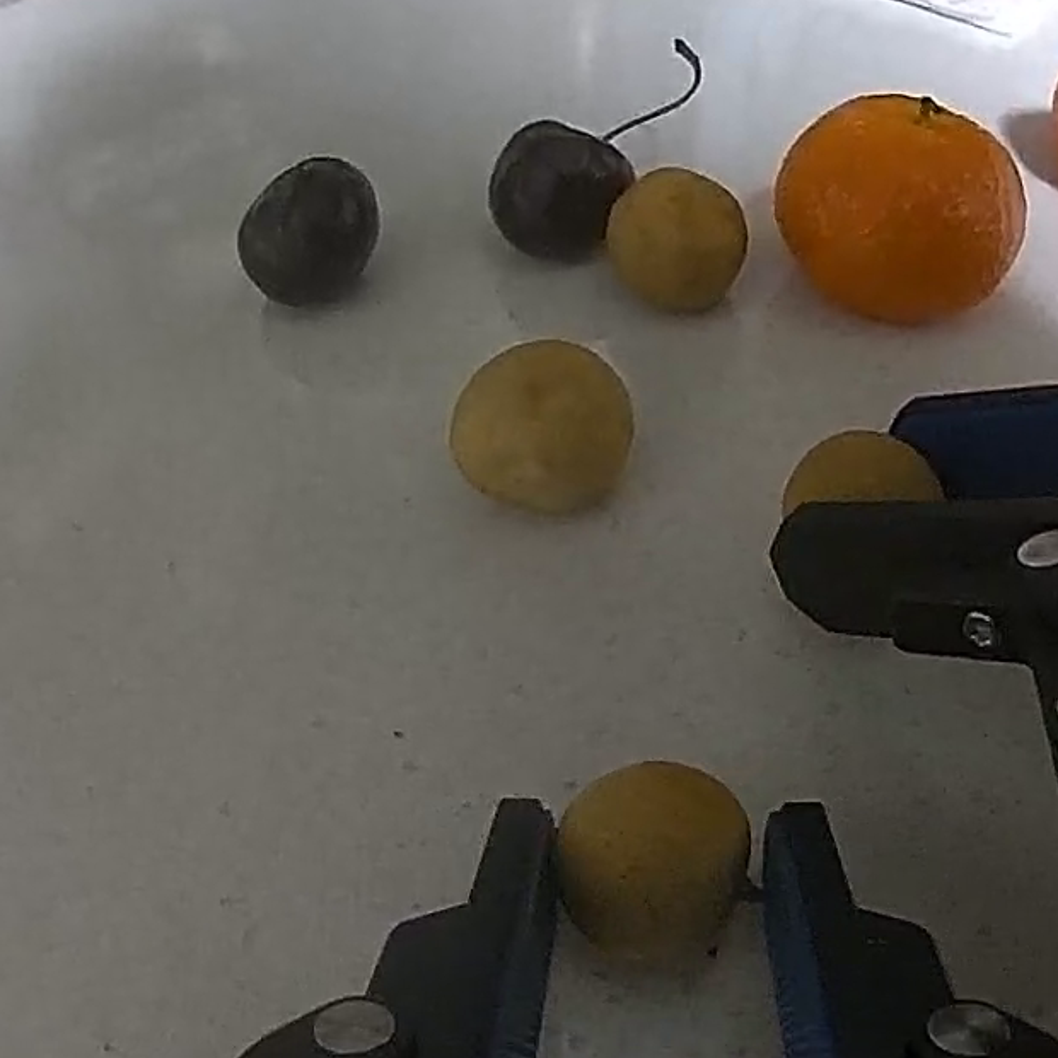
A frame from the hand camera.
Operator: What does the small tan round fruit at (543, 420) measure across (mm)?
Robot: 27 mm
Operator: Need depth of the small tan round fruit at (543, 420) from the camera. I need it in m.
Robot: 0.152 m
